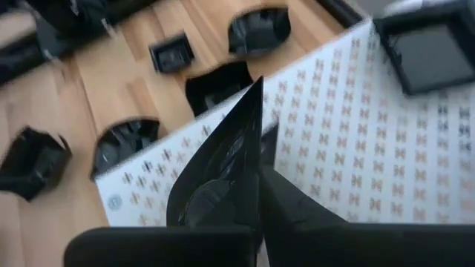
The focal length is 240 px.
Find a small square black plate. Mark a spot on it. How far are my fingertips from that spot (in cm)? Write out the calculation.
Where the fingertips would meet: at (258, 176), depth ≈ 10.9 cm
Small square black plate: at (172, 55), depth ≈ 36.6 cm
Ahead = object depth - fingertip depth = 36.6 - 10.9 = 25.7 cm
Right of the fingertips ≈ -10.6 cm
Down from the fingertips ≈ -14.0 cm
Distance = √(ahead² + right² + down²) = √(25.7² + (-10.6)² + (-14.0)²) = 31.1 cm
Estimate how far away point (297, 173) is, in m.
0.152
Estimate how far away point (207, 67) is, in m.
0.361
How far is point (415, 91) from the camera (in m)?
0.145
